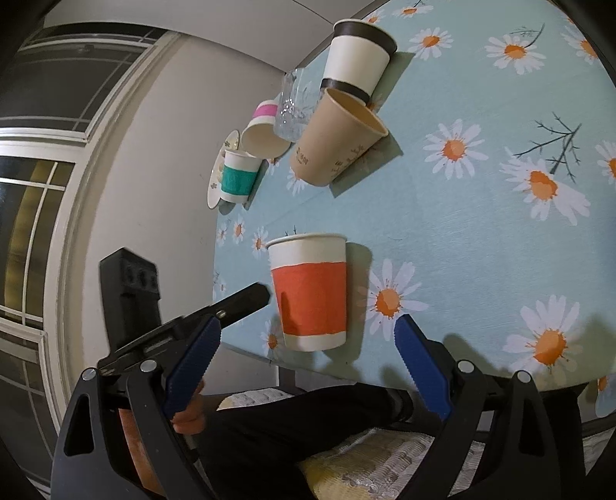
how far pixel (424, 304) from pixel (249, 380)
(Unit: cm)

88.9 centimetres

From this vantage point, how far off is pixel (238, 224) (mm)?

463 millimetres

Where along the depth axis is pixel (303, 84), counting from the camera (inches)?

8.8 inches

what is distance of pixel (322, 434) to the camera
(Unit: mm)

359 millimetres

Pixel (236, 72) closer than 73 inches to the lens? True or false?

true

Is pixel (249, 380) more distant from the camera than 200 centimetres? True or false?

false

